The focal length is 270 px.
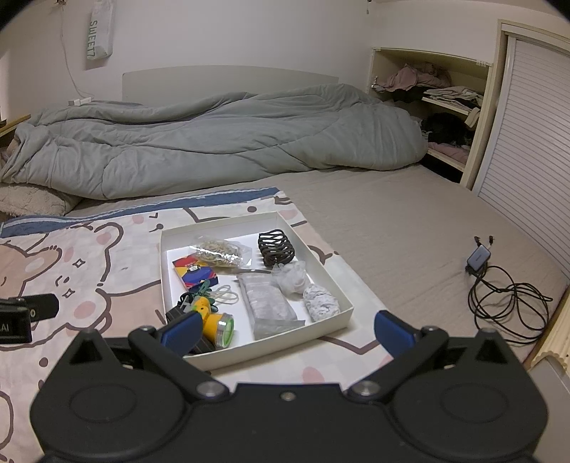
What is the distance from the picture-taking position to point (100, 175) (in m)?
0.648

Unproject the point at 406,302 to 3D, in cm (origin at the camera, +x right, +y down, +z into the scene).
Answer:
(22.8, 10.9, 48.3)

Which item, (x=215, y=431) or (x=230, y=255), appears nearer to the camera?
(x=215, y=431)

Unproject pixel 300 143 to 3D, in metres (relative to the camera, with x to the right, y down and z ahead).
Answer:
(0.035, -0.376, 0.917)

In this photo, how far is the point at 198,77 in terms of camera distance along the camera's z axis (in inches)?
40.58

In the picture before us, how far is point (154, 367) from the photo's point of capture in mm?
64

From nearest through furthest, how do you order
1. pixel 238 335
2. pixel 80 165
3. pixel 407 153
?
1. pixel 238 335
2. pixel 80 165
3. pixel 407 153

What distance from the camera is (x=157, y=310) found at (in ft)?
1.304

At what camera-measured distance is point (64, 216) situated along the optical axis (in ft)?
2.055

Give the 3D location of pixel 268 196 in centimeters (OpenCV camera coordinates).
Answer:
(-6.2, -14.1, 73.3)

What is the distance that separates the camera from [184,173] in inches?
30.04

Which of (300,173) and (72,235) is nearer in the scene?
(72,235)

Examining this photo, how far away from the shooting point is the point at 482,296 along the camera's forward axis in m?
0.496

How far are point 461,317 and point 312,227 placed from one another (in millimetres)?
420

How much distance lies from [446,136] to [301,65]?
873 mm

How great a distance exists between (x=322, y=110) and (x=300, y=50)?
0.427 m

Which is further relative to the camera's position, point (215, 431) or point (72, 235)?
point (72, 235)

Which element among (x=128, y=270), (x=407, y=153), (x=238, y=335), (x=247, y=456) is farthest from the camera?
(x=407, y=153)

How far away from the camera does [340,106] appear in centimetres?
117.4

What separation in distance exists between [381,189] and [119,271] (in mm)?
857

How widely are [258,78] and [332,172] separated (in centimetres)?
66.8

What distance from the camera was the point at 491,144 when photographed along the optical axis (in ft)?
2.799

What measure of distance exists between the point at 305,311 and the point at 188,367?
0.383m
